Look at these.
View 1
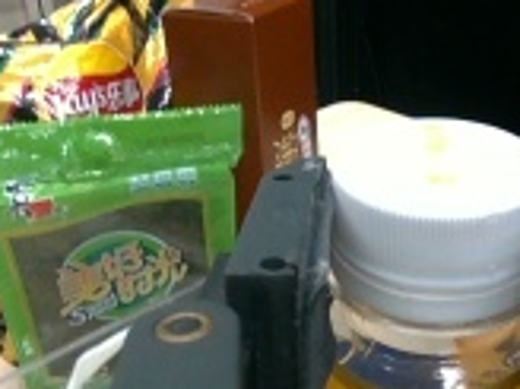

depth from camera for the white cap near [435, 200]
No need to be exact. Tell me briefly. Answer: Depth: 83 millimetres.
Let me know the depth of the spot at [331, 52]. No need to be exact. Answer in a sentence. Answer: The spot at [331, 52] sits about 1484 millimetres away.
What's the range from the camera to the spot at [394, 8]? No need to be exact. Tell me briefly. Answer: Maybe 1398 millimetres.
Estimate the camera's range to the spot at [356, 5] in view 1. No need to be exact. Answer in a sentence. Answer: It's roughly 1451 millimetres from the lens.
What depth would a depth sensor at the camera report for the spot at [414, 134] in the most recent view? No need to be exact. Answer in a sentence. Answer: The depth is 100 millimetres.
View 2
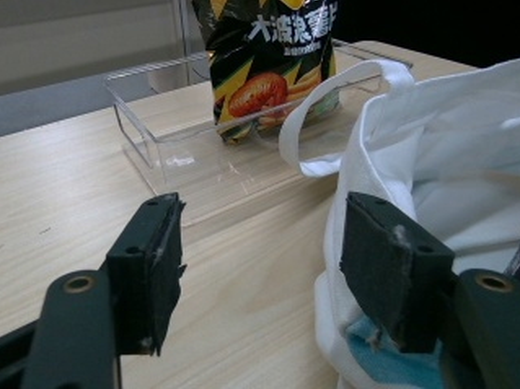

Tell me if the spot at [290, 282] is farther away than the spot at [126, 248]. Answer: yes
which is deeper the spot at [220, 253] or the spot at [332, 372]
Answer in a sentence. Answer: The spot at [220, 253] sits farther back.
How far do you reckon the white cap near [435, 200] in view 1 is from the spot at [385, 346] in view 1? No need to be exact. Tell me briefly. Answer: Around 20 millimetres.
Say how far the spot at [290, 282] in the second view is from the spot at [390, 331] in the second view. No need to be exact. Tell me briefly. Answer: Roughly 166 millimetres.
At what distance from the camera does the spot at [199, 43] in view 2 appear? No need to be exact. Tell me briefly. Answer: 1647 millimetres from the camera.
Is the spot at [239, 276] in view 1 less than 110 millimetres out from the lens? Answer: yes
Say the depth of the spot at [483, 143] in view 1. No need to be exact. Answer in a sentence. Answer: It's about 95 millimetres away.
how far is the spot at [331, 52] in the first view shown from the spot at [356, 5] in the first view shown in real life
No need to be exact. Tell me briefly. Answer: Roughly 116 millimetres in a straight line.
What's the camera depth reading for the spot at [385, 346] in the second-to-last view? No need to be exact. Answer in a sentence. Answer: I'd say 88 millimetres.
